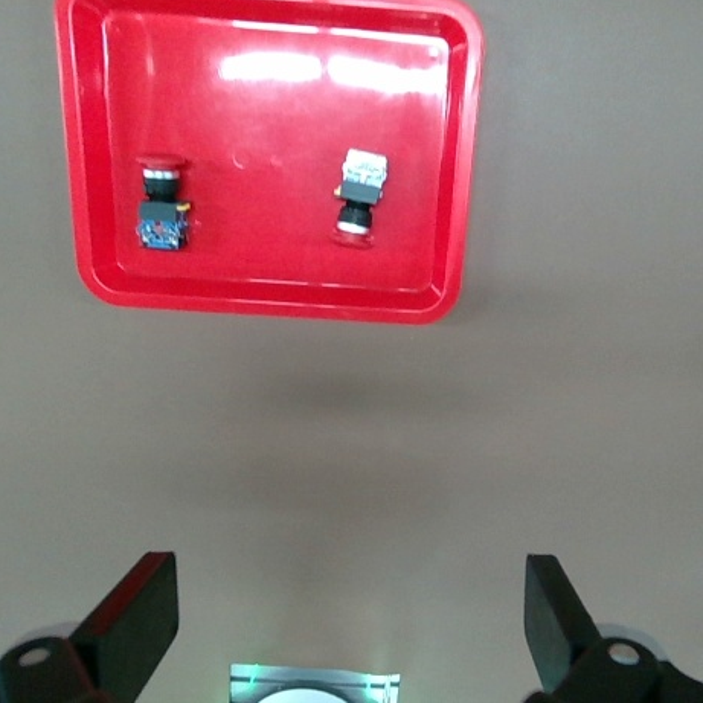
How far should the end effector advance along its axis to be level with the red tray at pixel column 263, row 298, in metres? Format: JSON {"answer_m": 0.369}
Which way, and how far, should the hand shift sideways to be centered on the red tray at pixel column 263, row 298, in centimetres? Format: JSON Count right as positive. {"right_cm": -10.4}
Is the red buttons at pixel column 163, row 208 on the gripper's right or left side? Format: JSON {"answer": "left"}
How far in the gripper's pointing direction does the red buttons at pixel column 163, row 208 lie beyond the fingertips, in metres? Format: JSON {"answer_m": 0.343}
